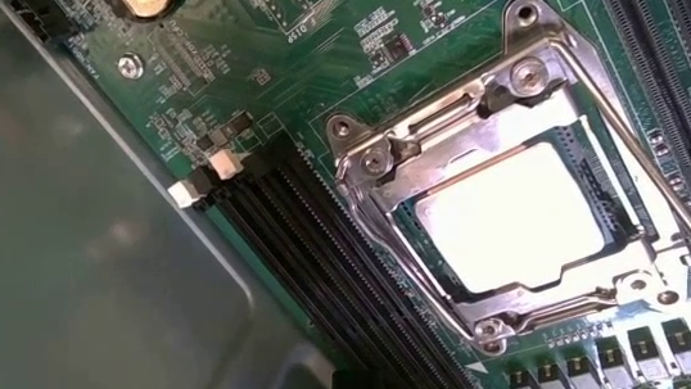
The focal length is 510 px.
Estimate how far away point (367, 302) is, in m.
0.181
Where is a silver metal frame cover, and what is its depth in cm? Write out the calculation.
Position in the image: (507, 173)
Edge pixels: (406, 273), (631, 130)
Apparent size = √((631 − 406)² + (273 − 130)²) = 267 px
Physical size ≈ 7.4 cm
Distance = focal length × physical size / apparent size = 510 × 7.4 / 267 = 14.1 cm
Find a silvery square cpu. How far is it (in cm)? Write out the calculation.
Position in the image: (520, 218)
Edge pixels: (445, 260), (580, 191)
Apparent size = √((580 − 445)² + (260 − 191)²) = 152 px
Physical size ≈ 4.2 cm
Distance = focal length × physical size / apparent size = 510 × 4.2 / 152 = 14.1 cm
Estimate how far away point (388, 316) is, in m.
0.183
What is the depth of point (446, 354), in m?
0.188
